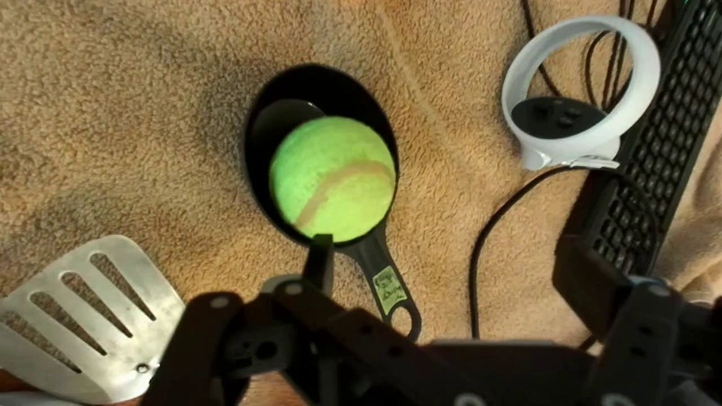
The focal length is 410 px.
Guess how far pixel x=523, y=248 is from the lens.
=> about 33.1 centimeters
What is the distance between pixel x=425, y=192 and pixel x=168, y=136, measured point to point?
=> about 15.9 centimeters
At which pixel can you see a slotted metal spatula, and how far away, in cm? Answer absent if you can't see it.
=> x=96, y=316, 18.1 centimeters
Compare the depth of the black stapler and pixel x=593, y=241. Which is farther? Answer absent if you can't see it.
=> absent
